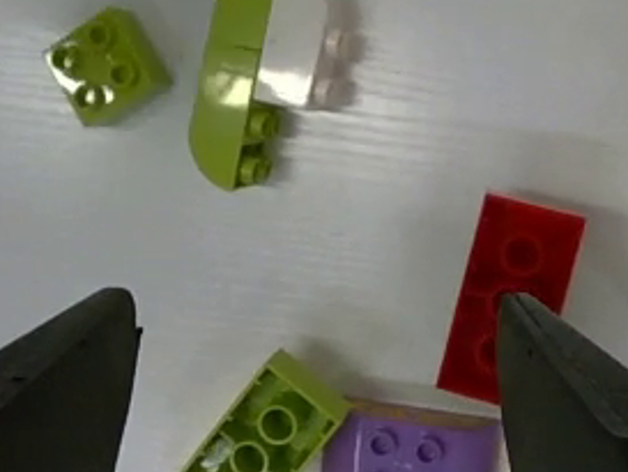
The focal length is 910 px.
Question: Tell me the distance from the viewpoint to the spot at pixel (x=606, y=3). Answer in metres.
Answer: Somewhere near 0.299 metres.

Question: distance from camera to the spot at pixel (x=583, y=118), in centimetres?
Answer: It's 30.5 centimetres away.

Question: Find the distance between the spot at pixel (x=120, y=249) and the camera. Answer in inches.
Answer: It's 13.7 inches away.

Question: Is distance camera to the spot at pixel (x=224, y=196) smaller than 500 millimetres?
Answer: yes

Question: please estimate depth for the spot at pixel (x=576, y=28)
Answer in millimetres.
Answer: Around 302 millimetres.

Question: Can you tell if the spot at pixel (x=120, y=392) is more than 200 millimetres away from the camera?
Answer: no

